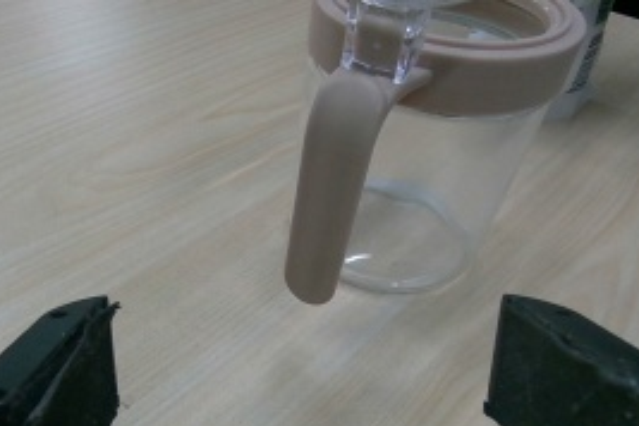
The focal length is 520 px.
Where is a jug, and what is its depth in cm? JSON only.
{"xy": [436, 77], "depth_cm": 13.2}
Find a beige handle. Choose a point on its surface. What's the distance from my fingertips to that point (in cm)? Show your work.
Where the fingertips would meet: at (310, 317), depth ≈ 11.2 cm
Beige handle: at (357, 96), depth ≈ 12.2 cm
Ahead = object depth − fingertip depth = 12.2 − 11.2 = 1.0 cm
Right of the fingertips ≈ 1.2 cm
Down from the fingertips ≈ -5.1 cm
Distance = √(ahead² + right² + down²) = √(1.0² + 1.2² + (-5.1)²) = 5.3 cm
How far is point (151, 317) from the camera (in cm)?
18.4
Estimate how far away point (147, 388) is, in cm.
16.3
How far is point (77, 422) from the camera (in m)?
0.08
